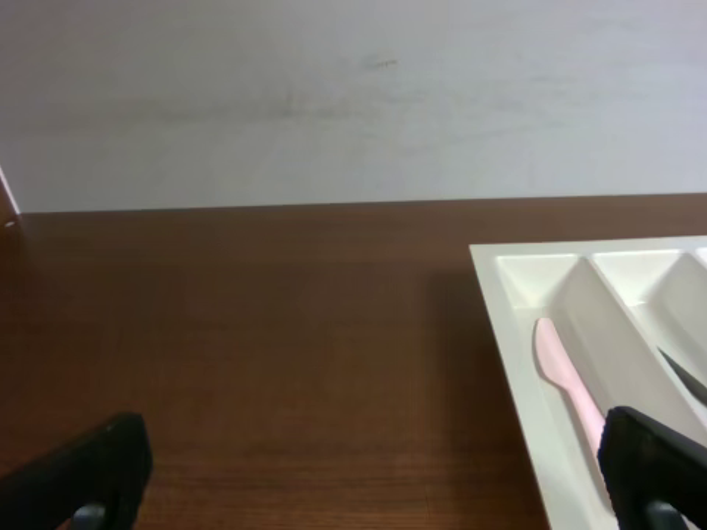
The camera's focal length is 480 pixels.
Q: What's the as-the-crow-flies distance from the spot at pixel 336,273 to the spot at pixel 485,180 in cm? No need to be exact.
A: 25
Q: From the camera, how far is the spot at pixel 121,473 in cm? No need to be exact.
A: 9
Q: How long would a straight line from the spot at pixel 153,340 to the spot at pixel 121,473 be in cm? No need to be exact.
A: 35
